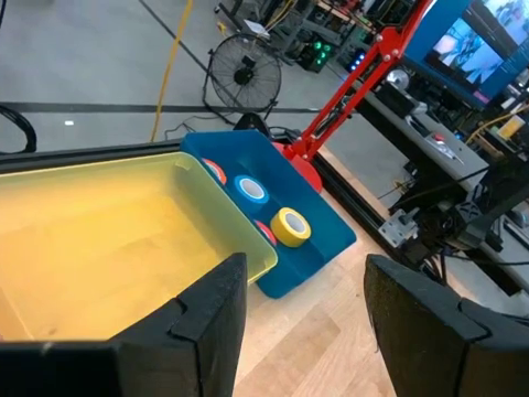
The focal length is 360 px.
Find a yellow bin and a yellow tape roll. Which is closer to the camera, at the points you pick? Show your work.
Yellow bin: at (87, 240), depth ≈ 36.7 cm
Yellow tape roll: at (291, 227), depth ≈ 54.7 cm
Depths: 36.7 < 54.7
Answer: yellow bin
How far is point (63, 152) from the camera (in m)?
0.408
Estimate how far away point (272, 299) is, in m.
0.460
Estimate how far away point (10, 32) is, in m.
1.976
